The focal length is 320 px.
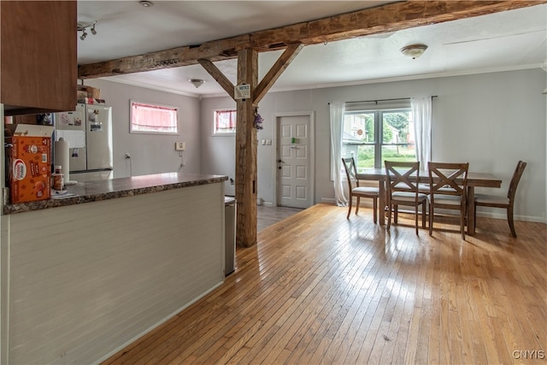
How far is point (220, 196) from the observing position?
261 centimetres

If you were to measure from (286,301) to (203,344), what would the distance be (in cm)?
73

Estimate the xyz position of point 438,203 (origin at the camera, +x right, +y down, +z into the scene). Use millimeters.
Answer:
(2148, 268, 4141)

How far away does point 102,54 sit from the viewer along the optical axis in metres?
4.41

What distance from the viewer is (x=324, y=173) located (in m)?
6.48

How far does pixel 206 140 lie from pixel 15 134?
641 cm

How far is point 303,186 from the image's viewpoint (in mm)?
6691

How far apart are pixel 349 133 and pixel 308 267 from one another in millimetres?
3908

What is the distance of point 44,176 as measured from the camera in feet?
4.65

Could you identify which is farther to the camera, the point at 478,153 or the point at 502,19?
the point at 478,153

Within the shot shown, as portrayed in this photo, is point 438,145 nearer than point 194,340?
No

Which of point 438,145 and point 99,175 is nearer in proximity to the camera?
point 99,175

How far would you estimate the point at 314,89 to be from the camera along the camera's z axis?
21.1ft

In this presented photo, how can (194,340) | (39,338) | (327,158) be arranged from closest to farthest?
(39,338), (194,340), (327,158)

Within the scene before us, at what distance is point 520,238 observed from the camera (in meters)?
4.00

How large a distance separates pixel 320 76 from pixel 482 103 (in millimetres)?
2668

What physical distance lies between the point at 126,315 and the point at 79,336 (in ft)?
0.93

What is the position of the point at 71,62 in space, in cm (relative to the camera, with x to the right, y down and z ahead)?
(-93, -55, 146)

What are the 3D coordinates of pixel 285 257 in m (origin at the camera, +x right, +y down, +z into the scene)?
(0.13, 0.79, 3.31)

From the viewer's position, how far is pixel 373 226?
4625mm

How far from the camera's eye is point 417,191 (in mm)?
4191

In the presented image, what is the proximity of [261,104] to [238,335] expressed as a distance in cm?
560

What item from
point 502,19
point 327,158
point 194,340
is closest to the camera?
point 194,340
